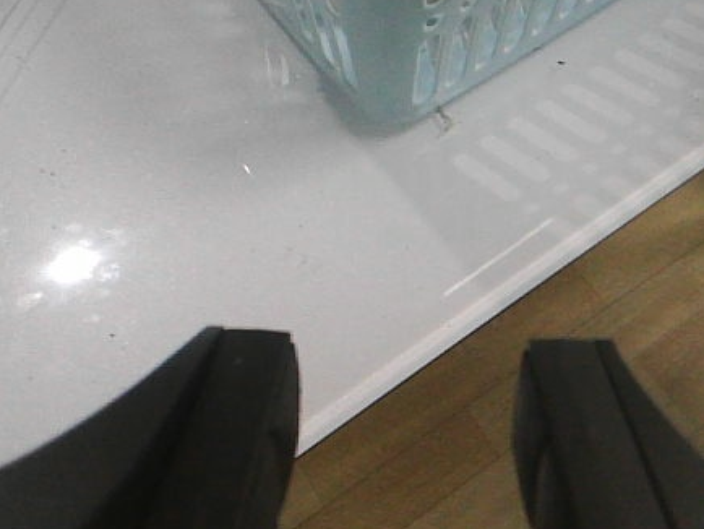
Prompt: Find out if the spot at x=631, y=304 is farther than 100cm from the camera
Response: Yes.

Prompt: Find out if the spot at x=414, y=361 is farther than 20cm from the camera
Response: Yes.

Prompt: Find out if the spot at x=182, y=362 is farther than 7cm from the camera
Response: Yes.

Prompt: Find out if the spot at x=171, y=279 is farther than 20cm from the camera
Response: Yes.

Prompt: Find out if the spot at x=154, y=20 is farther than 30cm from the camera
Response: Yes.

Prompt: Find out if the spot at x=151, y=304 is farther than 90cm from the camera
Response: No.

